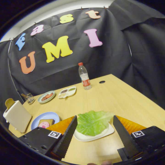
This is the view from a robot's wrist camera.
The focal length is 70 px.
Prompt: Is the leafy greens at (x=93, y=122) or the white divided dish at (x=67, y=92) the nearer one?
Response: The leafy greens.

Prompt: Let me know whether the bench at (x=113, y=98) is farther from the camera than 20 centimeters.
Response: Yes.

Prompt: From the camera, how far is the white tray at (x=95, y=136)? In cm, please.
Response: ~17.3 centimeters.

